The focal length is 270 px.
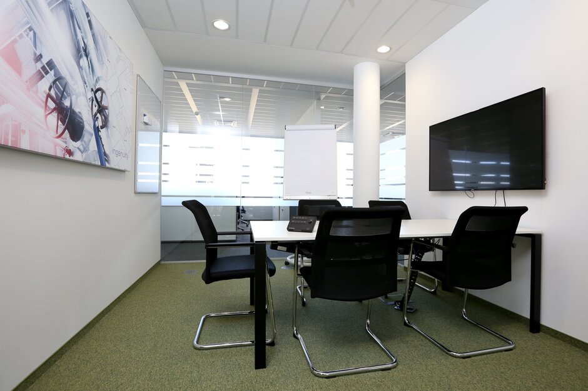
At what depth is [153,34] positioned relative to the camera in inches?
133

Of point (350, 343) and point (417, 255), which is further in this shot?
point (417, 255)

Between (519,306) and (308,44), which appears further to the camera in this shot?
(308,44)

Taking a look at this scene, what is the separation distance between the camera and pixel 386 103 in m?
4.79

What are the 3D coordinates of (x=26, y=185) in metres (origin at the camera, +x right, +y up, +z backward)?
(-1.48, 0.05, -1.47)

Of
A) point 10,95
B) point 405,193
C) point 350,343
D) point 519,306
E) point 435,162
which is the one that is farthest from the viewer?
point 405,193

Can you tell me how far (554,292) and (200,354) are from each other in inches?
108

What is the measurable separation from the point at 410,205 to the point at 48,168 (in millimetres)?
3916

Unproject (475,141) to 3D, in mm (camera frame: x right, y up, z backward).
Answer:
(1853, 554, -2723)

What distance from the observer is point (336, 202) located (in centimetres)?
337

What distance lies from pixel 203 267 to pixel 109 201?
1.93m

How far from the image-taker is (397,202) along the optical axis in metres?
3.33

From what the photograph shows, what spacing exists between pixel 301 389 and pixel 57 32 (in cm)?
259

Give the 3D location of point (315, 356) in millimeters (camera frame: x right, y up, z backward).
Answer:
(146, -1092, -1797)

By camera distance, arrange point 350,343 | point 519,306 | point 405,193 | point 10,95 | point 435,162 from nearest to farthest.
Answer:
point 10,95 → point 350,343 → point 519,306 → point 435,162 → point 405,193

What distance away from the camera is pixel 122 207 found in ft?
8.88

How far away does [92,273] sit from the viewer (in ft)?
7.00

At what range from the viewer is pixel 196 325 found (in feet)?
7.21

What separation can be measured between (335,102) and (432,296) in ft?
11.5

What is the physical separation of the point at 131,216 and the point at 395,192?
3788 mm

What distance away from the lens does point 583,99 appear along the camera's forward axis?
194cm

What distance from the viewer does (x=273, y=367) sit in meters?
1.68
